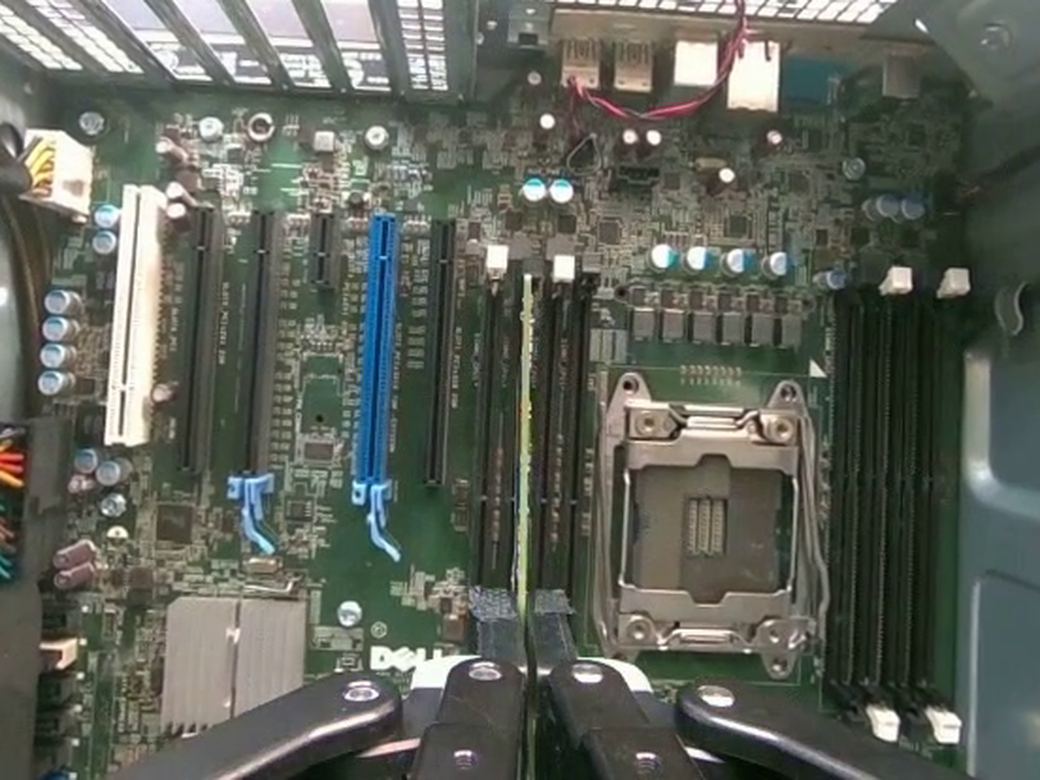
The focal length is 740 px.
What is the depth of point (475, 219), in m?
0.26
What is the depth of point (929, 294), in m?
0.25
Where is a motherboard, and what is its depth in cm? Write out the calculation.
Location: (390, 360)
Opposite edges: (80, 426), (856, 426)
Size in pixels = 856 - 80 = 776 px
Actual size ~ 26.7 cm
Distance from the camera = focal length * actual size / size in pixels = 740 * 26.7 / 776 = 25.5 cm
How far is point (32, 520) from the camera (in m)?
0.23
